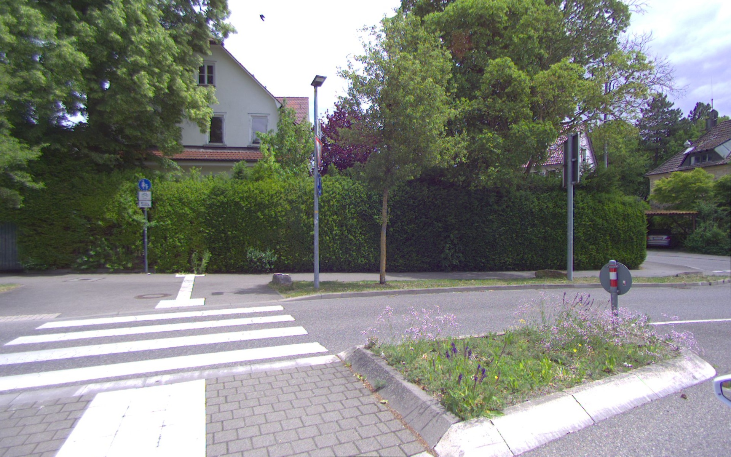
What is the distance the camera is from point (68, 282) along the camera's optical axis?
10401mm

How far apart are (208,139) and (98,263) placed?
8358 mm

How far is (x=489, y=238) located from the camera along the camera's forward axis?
15.2 meters

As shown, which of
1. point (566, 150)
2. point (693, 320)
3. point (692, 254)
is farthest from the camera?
point (692, 254)

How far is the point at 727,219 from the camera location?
25.4 m

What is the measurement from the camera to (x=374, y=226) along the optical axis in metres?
14.4

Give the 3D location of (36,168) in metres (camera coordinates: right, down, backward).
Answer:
(-10.90, -1.98, -12.30)

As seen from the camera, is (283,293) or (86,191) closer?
(283,293)

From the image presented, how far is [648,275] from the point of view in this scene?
1298 cm

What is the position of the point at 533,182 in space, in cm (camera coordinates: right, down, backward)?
(711, -200, -1616)

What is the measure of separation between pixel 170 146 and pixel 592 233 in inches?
685

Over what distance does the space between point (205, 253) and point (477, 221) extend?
10354 mm

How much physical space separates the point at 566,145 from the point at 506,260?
5180mm

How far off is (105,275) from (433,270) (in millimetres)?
10912

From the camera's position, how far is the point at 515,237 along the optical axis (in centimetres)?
1542

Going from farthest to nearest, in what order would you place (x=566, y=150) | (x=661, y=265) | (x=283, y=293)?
(x=661, y=265) > (x=566, y=150) > (x=283, y=293)

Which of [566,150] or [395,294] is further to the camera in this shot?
[566,150]

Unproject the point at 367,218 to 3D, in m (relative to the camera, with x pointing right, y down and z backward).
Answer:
(-0.03, -0.47, -14.26)

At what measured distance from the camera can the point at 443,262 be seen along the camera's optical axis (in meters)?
14.8

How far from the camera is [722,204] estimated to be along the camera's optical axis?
26140 millimetres

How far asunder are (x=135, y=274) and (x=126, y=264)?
1765 mm

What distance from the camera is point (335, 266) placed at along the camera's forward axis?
47.0 feet

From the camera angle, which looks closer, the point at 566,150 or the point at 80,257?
the point at 566,150
